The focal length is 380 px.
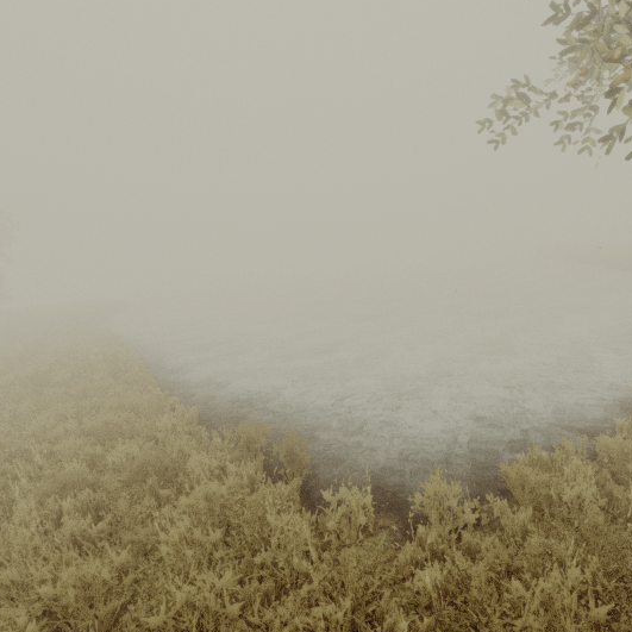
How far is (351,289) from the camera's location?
3424cm

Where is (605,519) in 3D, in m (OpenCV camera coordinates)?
(2.85, 2.01, 3.52)

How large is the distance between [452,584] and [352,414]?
13.9 ft

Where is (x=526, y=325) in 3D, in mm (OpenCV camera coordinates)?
(7929, 379, 13937)

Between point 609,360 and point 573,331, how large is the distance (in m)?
3.73

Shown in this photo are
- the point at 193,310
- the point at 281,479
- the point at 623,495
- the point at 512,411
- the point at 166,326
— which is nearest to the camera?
the point at 623,495

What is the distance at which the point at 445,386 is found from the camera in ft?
27.3

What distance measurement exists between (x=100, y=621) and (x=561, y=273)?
108 feet

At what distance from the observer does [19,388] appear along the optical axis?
10.2 metres

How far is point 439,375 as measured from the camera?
911 centimetres

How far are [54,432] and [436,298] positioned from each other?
21.6 meters

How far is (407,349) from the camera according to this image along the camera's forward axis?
39.3 feet

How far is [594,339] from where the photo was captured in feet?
35.3

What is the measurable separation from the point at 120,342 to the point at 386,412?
14582 mm

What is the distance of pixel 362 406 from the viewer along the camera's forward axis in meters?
7.59

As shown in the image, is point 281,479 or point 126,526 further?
point 281,479

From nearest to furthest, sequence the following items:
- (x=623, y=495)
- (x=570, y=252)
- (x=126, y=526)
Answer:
(x=623, y=495)
(x=126, y=526)
(x=570, y=252)

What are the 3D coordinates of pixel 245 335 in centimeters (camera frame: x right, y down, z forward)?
(-304, 88, 1684)

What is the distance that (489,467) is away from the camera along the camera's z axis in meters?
4.94

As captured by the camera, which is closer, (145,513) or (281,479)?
(145,513)

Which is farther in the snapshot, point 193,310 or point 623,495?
point 193,310

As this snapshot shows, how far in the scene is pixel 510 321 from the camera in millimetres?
14943
